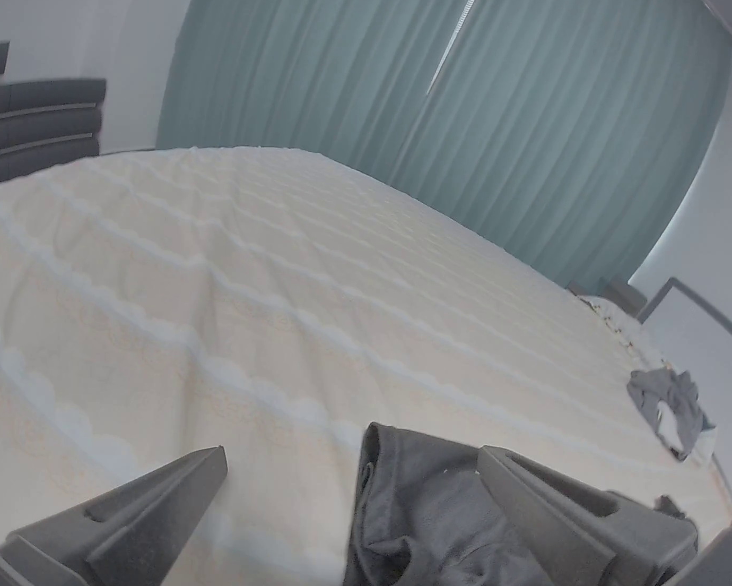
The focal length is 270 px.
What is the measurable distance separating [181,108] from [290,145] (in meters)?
0.889

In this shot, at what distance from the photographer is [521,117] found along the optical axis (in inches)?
47.45

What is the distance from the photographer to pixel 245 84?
1330mm

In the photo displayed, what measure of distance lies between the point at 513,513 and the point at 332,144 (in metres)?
1.642

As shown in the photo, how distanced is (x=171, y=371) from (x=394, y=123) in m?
1.550

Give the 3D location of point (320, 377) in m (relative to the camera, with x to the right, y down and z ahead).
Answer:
(-0.030, 0.056, 0.175)

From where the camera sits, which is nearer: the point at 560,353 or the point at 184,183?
the point at 184,183

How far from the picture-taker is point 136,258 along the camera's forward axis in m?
0.182

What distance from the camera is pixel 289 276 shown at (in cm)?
25.6

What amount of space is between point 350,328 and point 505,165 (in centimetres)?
151.3

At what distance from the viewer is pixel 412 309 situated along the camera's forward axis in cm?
31.2

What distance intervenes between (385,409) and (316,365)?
0.184 ft

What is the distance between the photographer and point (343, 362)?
0.196 meters

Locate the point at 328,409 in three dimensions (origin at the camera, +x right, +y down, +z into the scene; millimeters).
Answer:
(-23, 70, 157)

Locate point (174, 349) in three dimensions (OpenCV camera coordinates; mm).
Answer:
(-113, 31, 138)

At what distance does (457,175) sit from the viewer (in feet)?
4.597

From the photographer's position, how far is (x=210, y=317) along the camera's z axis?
6.76 inches

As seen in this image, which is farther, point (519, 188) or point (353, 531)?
point (519, 188)

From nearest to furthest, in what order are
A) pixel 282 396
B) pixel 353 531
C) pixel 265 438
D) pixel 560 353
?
pixel 353 531, pixel 265 438, pixel 282 396, pixel 560 353

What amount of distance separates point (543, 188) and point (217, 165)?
1.564m

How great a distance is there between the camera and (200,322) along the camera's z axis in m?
0.164

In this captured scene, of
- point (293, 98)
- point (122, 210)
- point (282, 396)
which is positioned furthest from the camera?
point (293, 98)

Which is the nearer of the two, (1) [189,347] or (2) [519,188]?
(1) [189,347]
